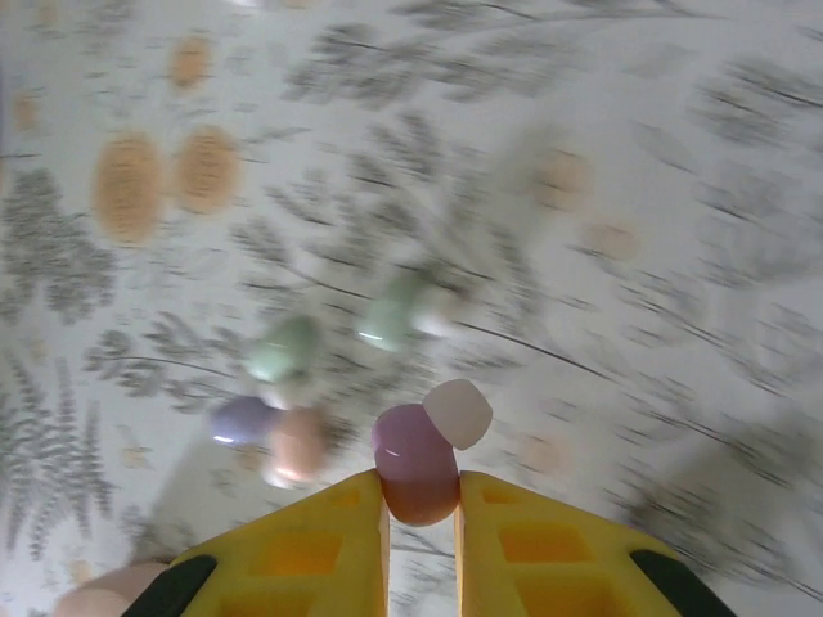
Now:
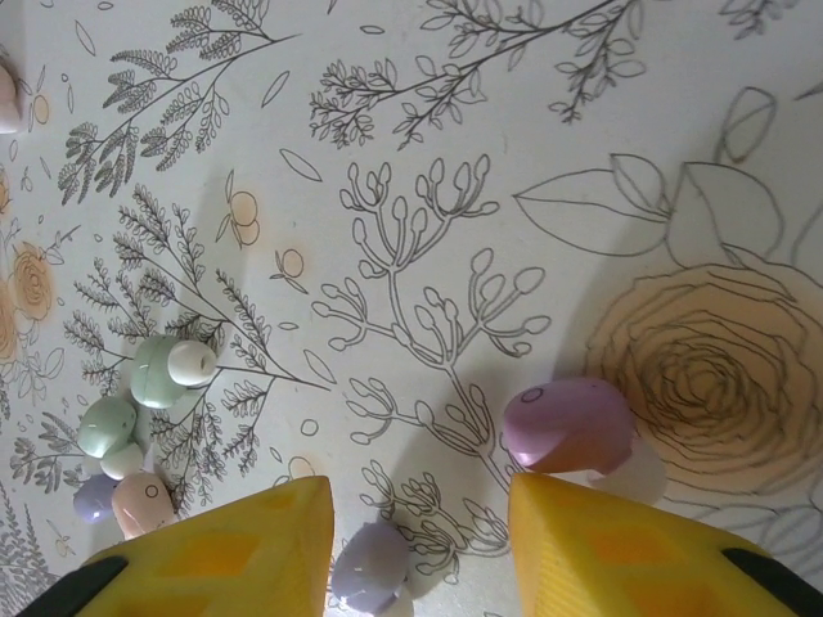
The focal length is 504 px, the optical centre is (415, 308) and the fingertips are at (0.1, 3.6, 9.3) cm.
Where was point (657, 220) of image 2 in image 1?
out of view
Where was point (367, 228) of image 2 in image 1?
[734, 234]
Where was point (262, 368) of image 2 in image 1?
[522, 337]
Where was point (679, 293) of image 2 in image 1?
out of view
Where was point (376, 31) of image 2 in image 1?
out of view
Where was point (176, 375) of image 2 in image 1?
[428, 322]
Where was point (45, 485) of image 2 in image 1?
[134, 388]
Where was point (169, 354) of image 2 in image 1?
[417, 296]
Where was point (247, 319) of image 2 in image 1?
[520, 283]
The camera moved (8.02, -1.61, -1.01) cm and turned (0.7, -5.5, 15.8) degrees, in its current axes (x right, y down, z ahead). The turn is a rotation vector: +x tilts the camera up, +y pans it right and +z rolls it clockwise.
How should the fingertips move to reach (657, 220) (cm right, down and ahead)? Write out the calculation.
Match in image 1: out of view, so can't triangulate
Depth by eye ~ 8.1 cm
Right of the camera = (x - centre x) * depth / focal length = (657 - 415) * 8.1 / 504 = 3.9 cm
Down from the camera = (y - centre y) * depth / focal length = (220 - 308) * 8.1 / 504 = -1.4 cm
From the fingertips = (right, down, depth) - fingertips = (3.9, -1.4, 8.1) - (0.1, 3.6, 9.3) = (3.8, -5.0, -1.2) cm
Between the fingers? no
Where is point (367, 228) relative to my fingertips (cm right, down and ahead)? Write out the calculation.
Match in image 1: (734, 234)
Lens distortion: small
With the camera's turn undone = (734, 234) rotated by (-0.7, 5.5, -15.8) degrees = (770, 139)
Shift in x = 770 - 367 = 403 px
Pixels from centre = 770 - 415 = 355 px
Depth = (focal length * move right - pixels from centre * move ahead) / shift = (504 * 8.02 - 355 * (-1.01)) / 403 = (4042.08 - (-358.55)) / 403 = 4400.63 / 403 = 10.9 cm
Right of the camera = (x - centre x) * depth / focal length = (367 - 415) * 10.9 / 504 = -1.0 cm
Down from the camera = (y - centre y) * depth / focal length = (228 - 308) * 10.9 / 504 = -1.7 cm
From the fingertips = (right, down, depth) - fingertips = (-1.0, -1.7, 10.9) - (0.1, 3.6, 9.3) = (-1.1, -5.3, 1.6) cm
Between the fingers? no
